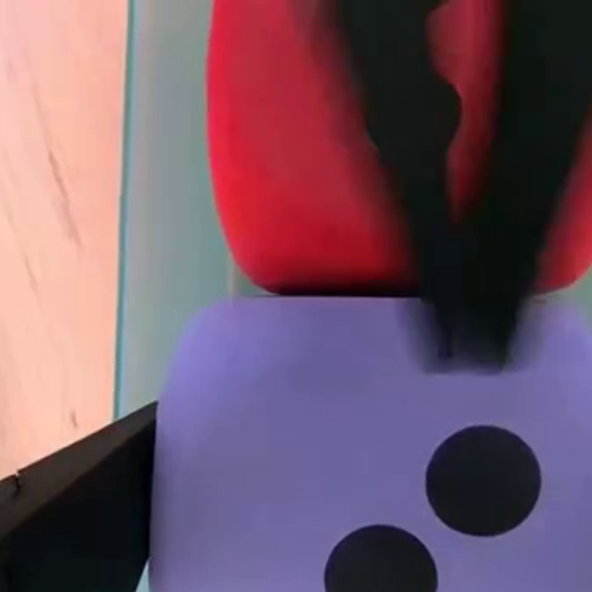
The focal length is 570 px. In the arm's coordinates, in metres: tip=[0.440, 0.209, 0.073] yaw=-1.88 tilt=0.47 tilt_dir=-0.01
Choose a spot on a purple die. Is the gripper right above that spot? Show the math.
Purple die: pixel (376, 472)
Where the gripper would land: (380, 419)
Gap right in the image ≈ 0.001 m
Gap up in the image ≈ -0.006 m
Image right, in the arm's axes = (cos(yaw), sin(yaw)) = (cos(-1.88), sin(-1.88)) = (-0.304, -0.953)
Image up, in the arm's axes = (-sin(yaw), cos(yaw)) = (0.953, -0.304)
Move = gap right · image right + gap up · image up = 0.001 · (-0.304, -0.953) + (-0.006) · (0.953, -0.304) = (-0.006, 0.001) m
Target = tip + move = (0.440, 0.209) + (-0.006, 0.001) = (0.434, 0.210) m
Distance to move = √((-0.006)² + 0.001²) = 0.006 m
Lined up (within 0.02 m)? 0.006 < 0.02, so yes
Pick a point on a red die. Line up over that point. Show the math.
Red die: pixel (290, 159)
Where the gripper would land: (380, 419)
Gap right in the image ≈ -0.010 m
Gap up in the image ≈ 0.039 m
Image right, in the arm's axes = (cos(yaw), sin(yaw)) = (cos(-1.88), sin(-1.88)) = (-0.304, -0.953)
Image up, in the arm's axes = (-sin(yaw), cos(yaw)) = (0.953, -0.304)
Move = gap right · image right + gap up · image up = -0.010 · (-0.304, -0.953) + 0.039 · (0.953, -0.304) = (0.040, -0.002) m
Target = tip + move = (0.440, 0.209) + (0.040, -0.002) = (0.480, 0.207) m
Distance to move = √(0.040² + (-0.002)²) = 0.040 m
Lined up before the move (within 0.02 m)? 0.040 ≥ 0.02, so no
